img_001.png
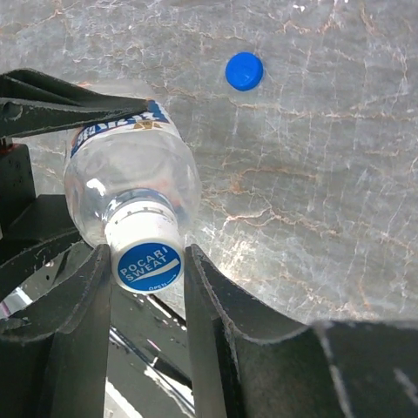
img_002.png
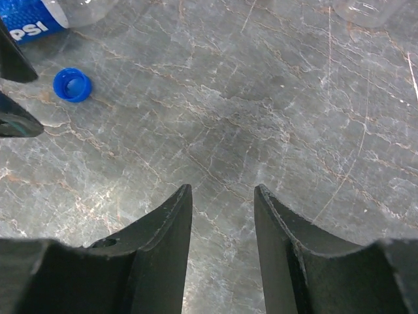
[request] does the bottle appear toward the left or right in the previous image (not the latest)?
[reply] left
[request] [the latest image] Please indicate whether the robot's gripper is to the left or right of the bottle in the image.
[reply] right
